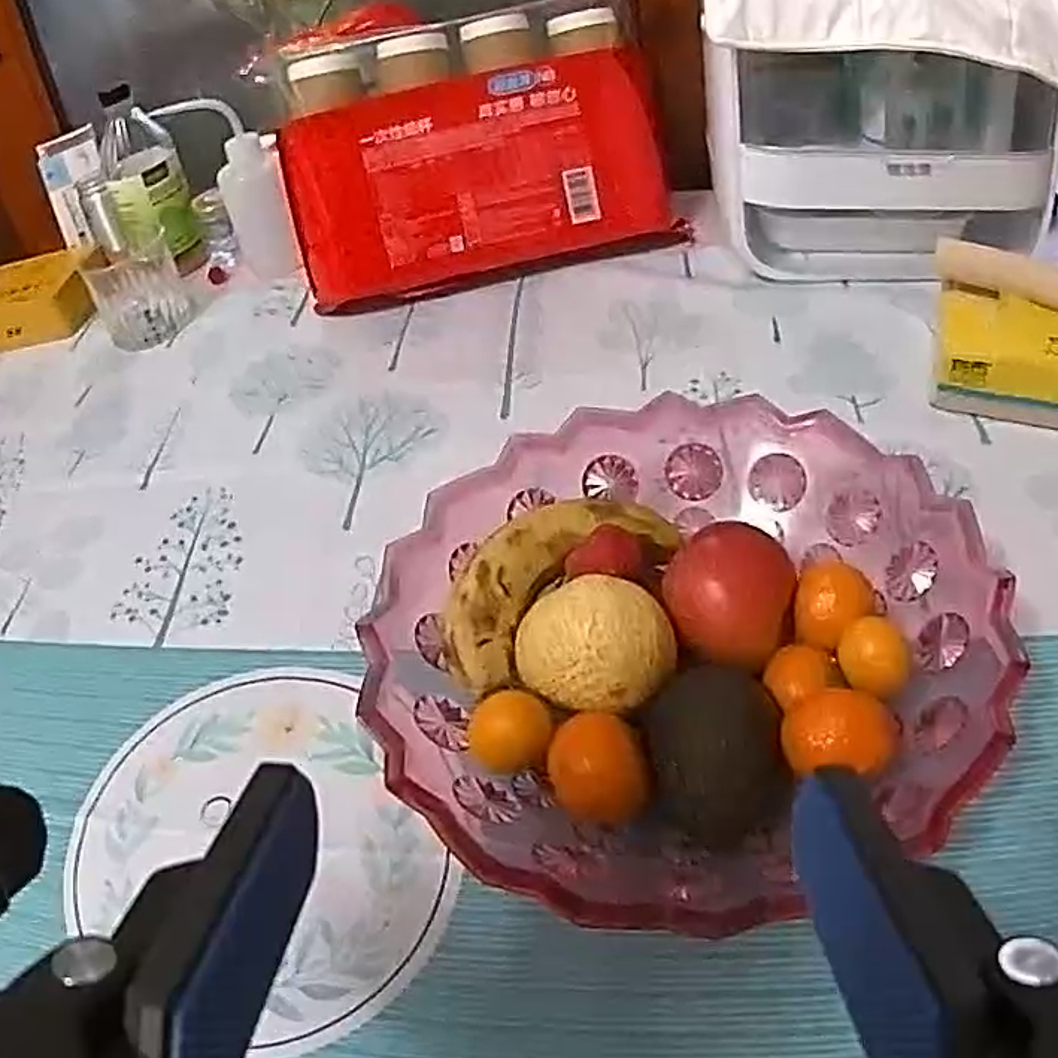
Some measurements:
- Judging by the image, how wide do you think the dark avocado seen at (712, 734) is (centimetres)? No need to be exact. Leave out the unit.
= 5
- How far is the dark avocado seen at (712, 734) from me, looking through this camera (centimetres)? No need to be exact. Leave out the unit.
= 34
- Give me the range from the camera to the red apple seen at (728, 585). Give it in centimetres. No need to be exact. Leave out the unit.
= 38
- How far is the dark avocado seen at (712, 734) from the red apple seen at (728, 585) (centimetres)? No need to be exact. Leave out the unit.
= 7
